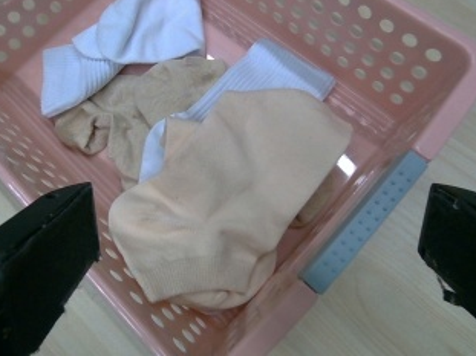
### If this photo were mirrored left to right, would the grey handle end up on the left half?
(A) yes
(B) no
(A) yes

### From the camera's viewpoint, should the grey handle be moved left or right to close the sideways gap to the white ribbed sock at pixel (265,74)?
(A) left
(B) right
(A) left

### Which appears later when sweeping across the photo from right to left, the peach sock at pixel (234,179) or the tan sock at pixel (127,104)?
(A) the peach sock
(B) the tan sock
(B) the tan sock

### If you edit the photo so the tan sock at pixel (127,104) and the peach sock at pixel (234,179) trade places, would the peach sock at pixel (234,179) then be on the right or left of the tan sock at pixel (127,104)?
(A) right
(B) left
(B) left

